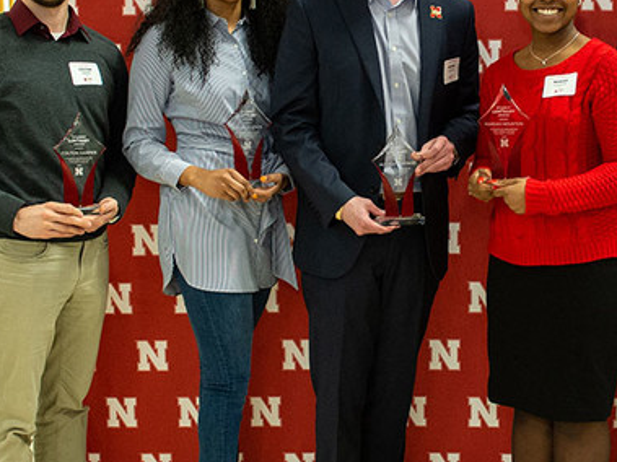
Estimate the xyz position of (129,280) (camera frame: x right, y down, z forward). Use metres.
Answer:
(-0.60, 0.17, 3.63)

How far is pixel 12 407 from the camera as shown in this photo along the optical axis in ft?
10.3

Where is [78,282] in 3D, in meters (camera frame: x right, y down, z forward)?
(-0.66, 0.15, 3.15)

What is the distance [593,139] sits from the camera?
2.70 m

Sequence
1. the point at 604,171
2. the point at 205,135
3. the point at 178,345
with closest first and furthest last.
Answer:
the point at 604,171
the point at 205,135
the point at 178,345

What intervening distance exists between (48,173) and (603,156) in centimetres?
155

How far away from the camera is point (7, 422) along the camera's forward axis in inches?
124

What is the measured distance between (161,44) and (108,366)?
1.21 meters

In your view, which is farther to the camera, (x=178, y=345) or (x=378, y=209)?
(x=178, y=345)

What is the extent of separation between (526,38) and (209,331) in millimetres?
1386

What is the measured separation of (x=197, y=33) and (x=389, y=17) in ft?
1.82

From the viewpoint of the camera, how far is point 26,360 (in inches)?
123

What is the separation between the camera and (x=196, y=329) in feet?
10.4

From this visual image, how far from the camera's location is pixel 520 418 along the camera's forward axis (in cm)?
297

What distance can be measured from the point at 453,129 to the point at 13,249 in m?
1.29

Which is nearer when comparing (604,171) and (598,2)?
(604,171)

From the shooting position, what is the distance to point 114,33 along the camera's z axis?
3.55 m

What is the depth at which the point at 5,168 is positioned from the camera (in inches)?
120

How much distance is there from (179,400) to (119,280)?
0.47 metres

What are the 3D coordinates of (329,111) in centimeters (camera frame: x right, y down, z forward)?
(6, -34, 295)

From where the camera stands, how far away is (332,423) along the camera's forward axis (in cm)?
306

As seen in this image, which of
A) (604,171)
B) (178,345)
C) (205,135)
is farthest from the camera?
(178,345)

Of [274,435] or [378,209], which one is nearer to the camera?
[378,209]
